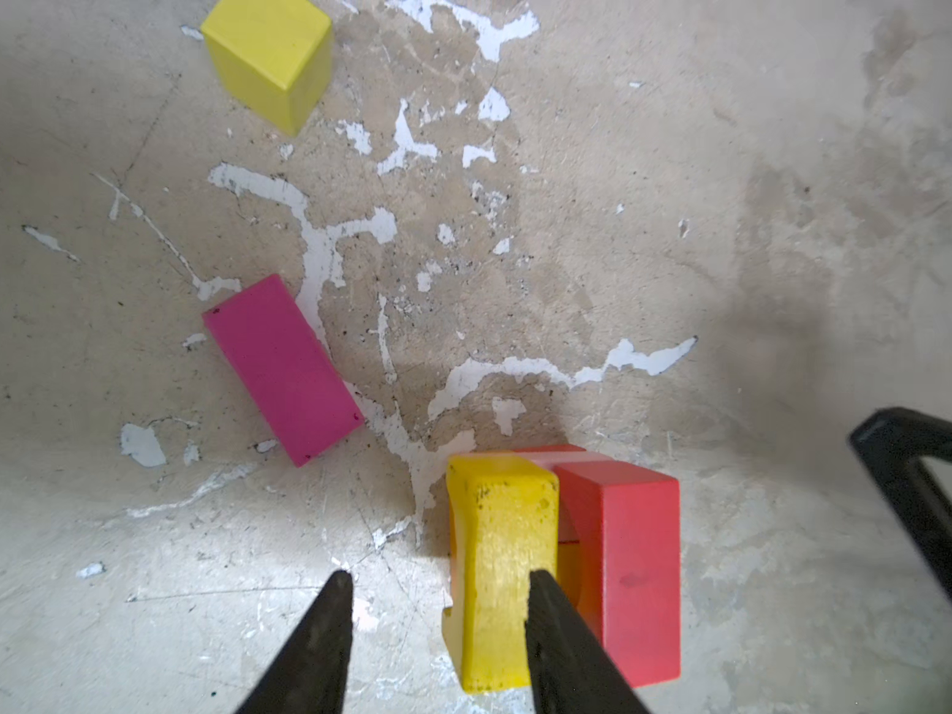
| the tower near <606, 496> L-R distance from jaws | 2.1 inches to the right |
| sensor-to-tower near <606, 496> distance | 5.0 inches |
